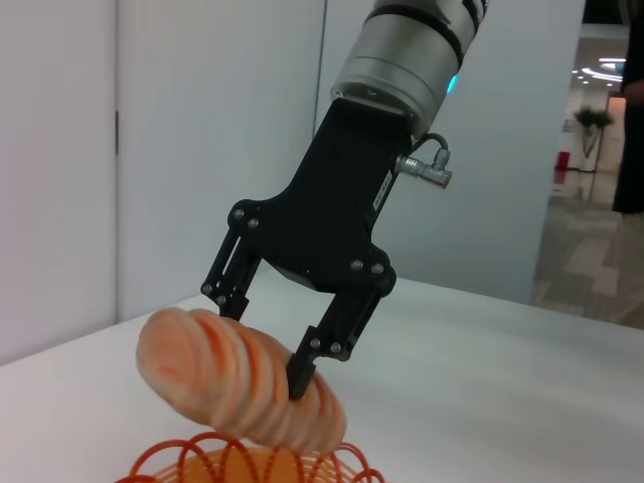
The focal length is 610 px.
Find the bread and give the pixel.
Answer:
(216, 377)

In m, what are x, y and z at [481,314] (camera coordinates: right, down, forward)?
(0.204, 0.086, 0.755)

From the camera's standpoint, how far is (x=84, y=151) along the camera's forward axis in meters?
0.546

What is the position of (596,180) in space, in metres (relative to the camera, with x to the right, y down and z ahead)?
(1.787, -0.407, 3.937)

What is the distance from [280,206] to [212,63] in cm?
47.6

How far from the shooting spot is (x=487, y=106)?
905mm

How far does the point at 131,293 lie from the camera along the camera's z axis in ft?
2.072

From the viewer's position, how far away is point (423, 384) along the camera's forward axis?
1.784ft

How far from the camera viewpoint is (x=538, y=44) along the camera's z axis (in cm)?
87.8

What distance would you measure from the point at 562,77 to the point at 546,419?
0.560m

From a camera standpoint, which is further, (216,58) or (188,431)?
(216,58)

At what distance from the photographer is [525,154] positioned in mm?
905

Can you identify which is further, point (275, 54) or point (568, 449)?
point (275, 54)

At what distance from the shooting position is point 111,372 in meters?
0.514

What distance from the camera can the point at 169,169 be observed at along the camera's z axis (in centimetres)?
64.9

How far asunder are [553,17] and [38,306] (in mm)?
763

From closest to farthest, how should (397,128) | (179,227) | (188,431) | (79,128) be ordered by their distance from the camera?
(397,128) → (188,431) → (79,128) → (179,227)

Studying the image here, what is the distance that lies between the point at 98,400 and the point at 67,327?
4.91 inches
